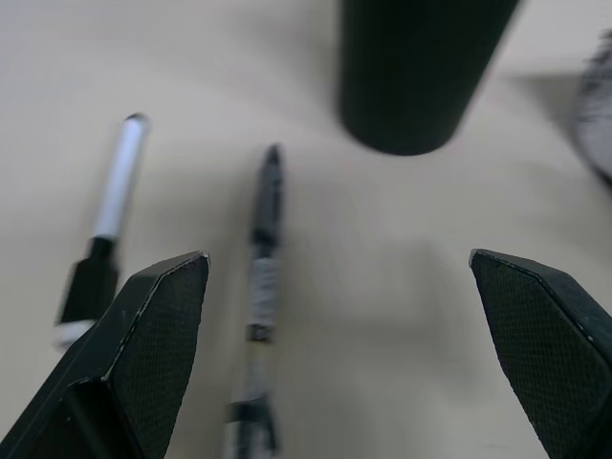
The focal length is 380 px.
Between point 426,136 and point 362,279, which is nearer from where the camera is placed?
point 362,279

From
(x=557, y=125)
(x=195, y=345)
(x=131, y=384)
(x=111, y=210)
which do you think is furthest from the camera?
(x=557, y=125)

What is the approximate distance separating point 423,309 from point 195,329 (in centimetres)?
7.0

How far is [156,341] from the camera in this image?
0.225ft

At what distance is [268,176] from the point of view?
0.149m

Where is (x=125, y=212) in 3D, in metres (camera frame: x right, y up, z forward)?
(-0.072, 0.007, 0.150)

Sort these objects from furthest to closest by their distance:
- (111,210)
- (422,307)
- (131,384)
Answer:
(111,210)
(422,307)
(131,384)

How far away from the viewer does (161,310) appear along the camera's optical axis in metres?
0.072

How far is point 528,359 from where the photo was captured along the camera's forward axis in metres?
0.076

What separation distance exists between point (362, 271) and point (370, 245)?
0.011 metres

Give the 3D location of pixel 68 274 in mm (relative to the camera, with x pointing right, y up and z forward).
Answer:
(-87, -16, 137)

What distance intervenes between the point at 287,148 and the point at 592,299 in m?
0.129

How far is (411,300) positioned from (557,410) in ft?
0.190

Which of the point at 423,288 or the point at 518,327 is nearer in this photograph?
the point at 518,327

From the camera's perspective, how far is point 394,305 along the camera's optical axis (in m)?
0.124

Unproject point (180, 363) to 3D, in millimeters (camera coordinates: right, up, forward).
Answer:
(-27, -28, 80)

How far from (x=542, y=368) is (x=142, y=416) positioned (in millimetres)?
73

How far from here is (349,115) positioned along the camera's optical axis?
0.565 ft

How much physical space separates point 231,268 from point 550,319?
99 millimetres

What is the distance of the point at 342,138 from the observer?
0.175 meters

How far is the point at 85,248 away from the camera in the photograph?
142mm

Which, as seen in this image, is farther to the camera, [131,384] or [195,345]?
[195,345]

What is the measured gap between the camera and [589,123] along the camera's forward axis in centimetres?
16.4
